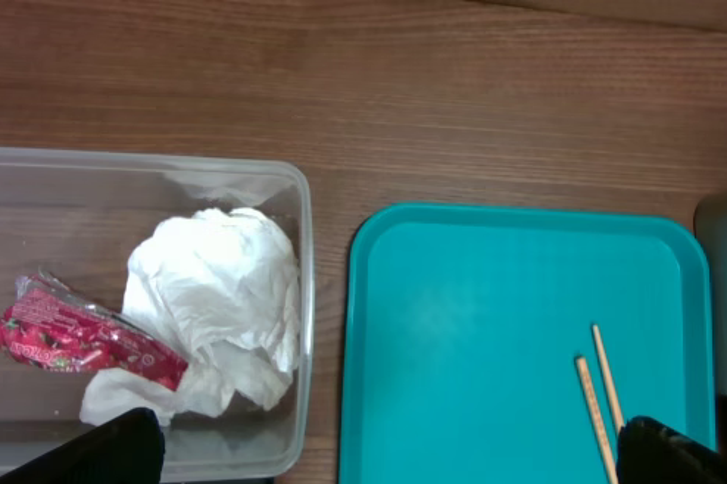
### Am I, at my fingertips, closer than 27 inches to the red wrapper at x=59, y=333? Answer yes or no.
Yes

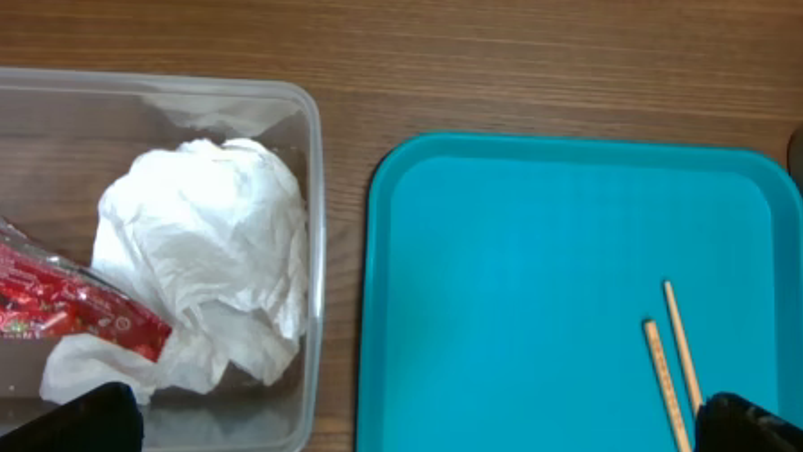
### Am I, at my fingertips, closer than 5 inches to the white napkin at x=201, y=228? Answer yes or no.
No

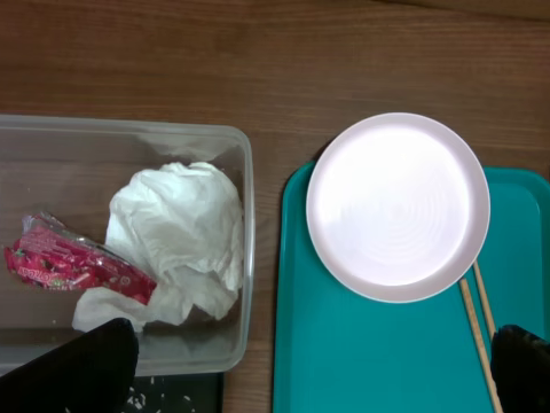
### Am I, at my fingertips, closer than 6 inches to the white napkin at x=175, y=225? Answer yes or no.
No

